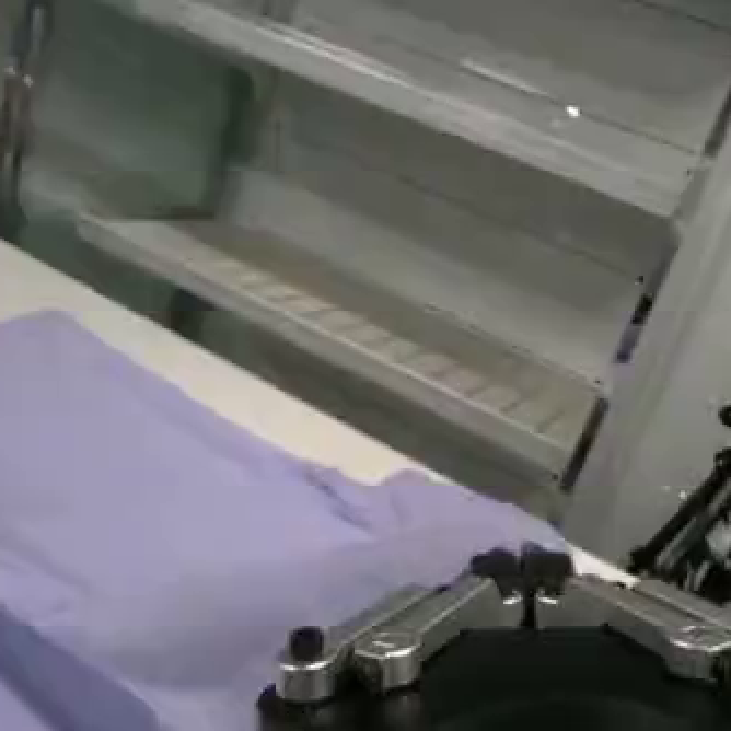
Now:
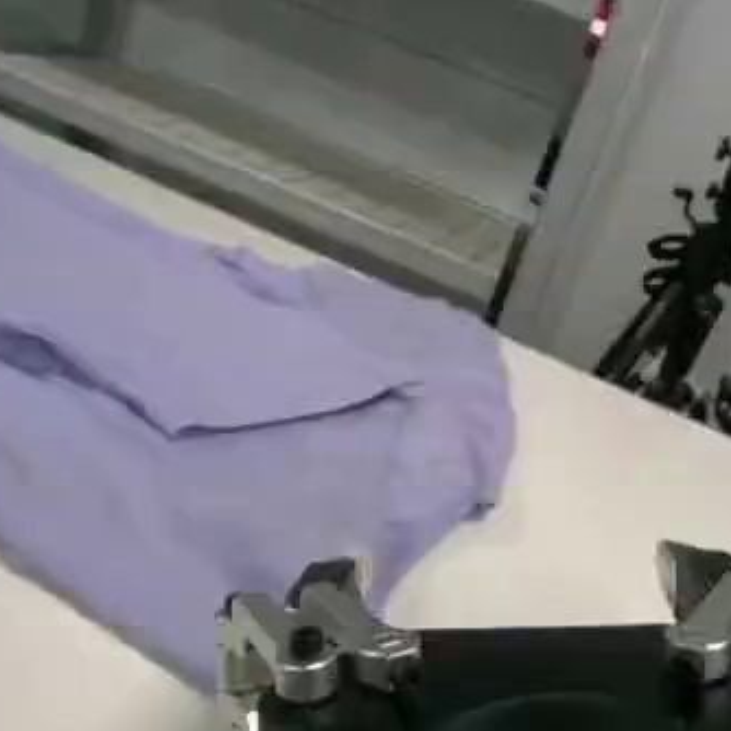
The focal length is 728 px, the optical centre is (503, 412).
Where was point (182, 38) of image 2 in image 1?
[287, 203]
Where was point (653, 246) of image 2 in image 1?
[724, 413]
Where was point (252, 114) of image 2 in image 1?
[343, 272]
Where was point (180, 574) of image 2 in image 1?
out of view
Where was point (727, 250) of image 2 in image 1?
out of view
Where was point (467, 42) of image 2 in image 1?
[547, 215]
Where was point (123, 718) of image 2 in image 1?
out of view
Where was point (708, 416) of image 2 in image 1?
out of view
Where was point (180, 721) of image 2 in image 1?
out of view
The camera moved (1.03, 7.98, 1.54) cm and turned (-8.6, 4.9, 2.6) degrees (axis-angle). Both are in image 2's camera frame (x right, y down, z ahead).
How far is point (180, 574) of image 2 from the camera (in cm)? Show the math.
Match in image 1: out of view, so can't triangulate
Depth by eye ≈ 25.8 cm
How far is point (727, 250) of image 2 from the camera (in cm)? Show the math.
Match in image 1: out of view, so can't triangulate
Depth by eye ≈ 92.4 cm
